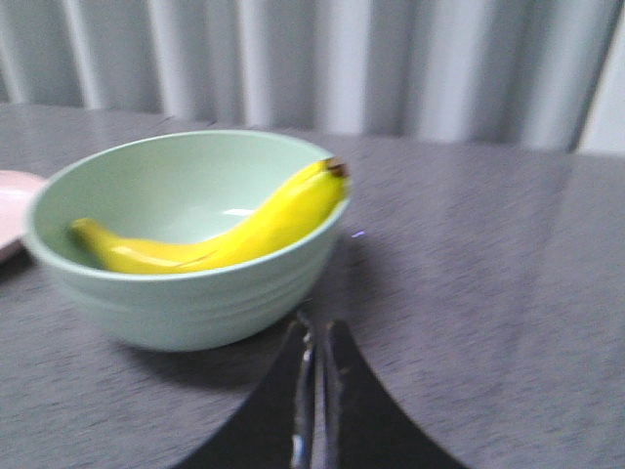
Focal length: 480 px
closer to camera (the banana at [235, 235] vs the surface at [327, 435]): the surface at [327, 435]
closer to viewer the bowl at [187, 294] vs the surface at [440, 279]: the bowl at [187, 294]
lens-to-surface at [307, 159] distance: 361 millimetres
the surface at [261, 376] distance from lens: 294 millimetres
